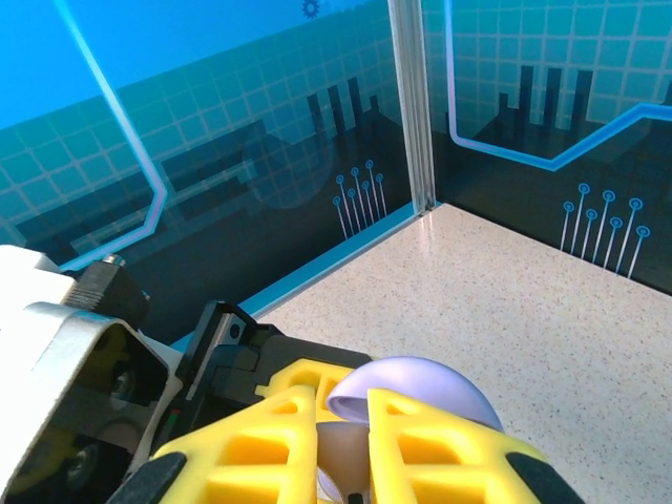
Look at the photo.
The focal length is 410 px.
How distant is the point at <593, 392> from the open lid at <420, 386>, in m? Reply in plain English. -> My estimate is 0.511 m.
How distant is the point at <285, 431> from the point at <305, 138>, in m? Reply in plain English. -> My estimate is 0.697 m.
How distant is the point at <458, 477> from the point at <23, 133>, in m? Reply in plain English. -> My estimate is 0.630 m.
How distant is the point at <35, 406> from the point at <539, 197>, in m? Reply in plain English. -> My estimate is 0.751 m.
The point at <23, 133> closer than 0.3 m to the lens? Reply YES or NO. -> NO.
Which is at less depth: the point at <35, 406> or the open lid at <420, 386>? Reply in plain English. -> The point at <35, 406> sits closer.
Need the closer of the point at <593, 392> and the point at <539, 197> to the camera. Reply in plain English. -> That's the point at <593, 392>.
